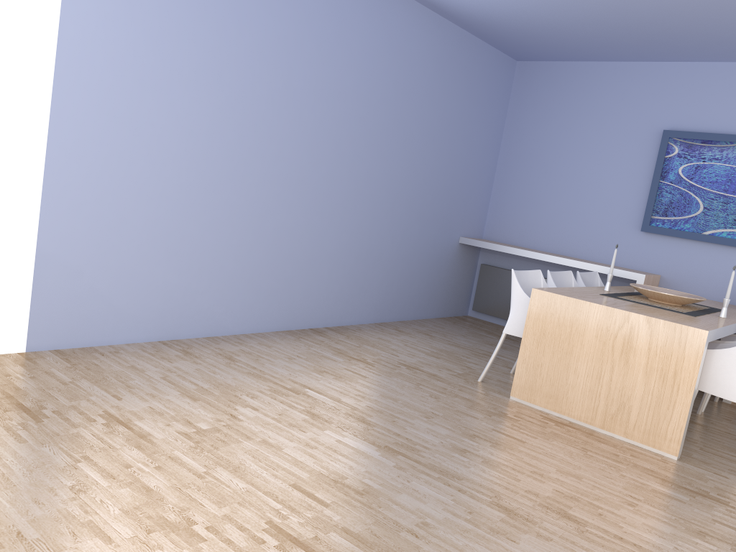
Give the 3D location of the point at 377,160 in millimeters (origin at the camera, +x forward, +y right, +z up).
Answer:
(5204, 79, 942)

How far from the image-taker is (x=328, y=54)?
4537 millimetres

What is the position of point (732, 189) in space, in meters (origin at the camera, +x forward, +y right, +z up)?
(5.26, 3.00, 0.71)

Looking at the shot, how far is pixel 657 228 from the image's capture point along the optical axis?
5.62 meters

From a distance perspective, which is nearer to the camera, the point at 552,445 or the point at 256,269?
the point at 552,445

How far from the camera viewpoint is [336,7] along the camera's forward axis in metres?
4.50

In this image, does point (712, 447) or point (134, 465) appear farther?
point (712, 447)

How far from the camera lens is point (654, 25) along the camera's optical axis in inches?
187

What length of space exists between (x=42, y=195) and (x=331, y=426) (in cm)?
188

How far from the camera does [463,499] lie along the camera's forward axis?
2.53 metres

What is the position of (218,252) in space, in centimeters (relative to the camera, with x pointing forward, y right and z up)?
(417, -98, 15)

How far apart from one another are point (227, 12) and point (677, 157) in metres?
3.94

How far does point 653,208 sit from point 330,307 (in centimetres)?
300

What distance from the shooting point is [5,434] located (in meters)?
2.41

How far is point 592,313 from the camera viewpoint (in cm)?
370

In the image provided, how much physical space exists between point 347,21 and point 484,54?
1928 mm

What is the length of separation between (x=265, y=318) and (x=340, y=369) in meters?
0.86

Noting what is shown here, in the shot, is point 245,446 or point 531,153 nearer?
point 245,446

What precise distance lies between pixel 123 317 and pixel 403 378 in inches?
68.7

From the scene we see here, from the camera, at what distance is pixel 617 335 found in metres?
3.61

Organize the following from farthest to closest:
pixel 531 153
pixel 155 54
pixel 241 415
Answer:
pixel 531 153
pixel 155 54
pixel 241 415

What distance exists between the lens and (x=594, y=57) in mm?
5922

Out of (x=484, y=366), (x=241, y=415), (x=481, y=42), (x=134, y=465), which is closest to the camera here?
(x=134, y=465)
